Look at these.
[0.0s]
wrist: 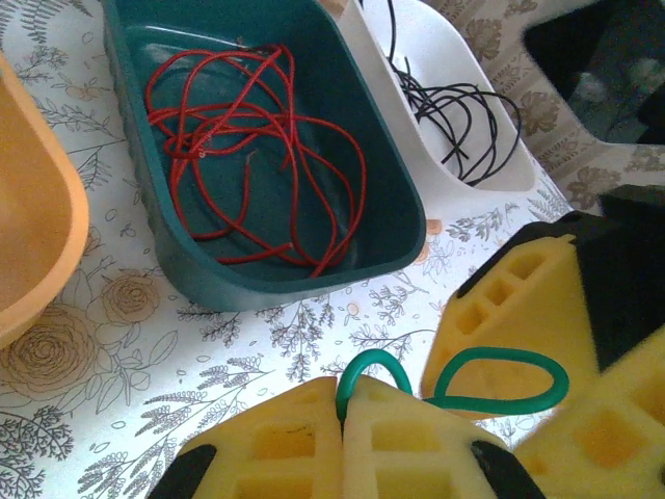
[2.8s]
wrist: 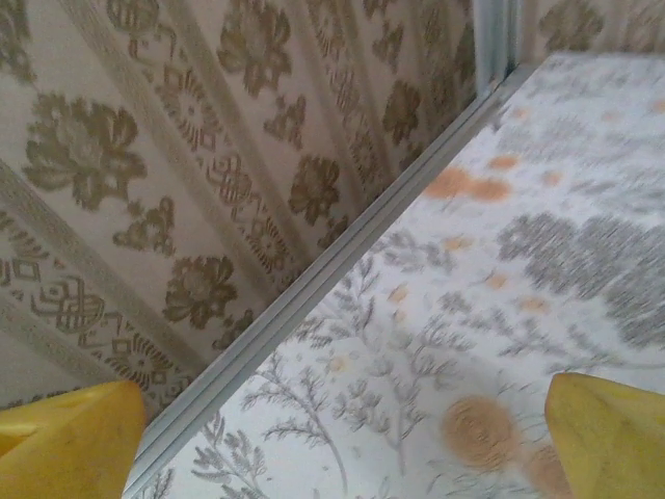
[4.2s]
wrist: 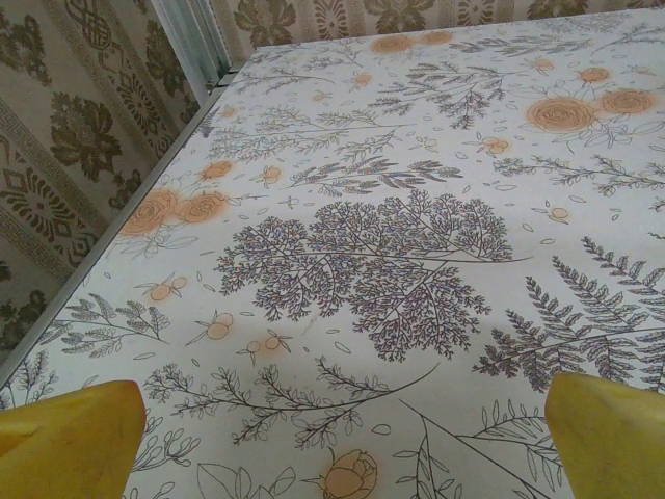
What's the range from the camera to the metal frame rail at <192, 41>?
42.8 cm

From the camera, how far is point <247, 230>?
24.1 cm

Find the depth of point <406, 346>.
17.4 cm

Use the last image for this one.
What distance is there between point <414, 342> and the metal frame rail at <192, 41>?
41.1 cm

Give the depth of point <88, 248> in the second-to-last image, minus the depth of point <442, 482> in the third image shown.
11.8 cm

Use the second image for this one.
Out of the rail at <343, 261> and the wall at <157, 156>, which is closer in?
The wall

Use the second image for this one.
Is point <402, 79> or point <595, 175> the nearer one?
Point <595, 175>

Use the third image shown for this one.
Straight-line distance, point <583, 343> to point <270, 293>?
14.1 cm

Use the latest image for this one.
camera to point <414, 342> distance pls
17.4 cm

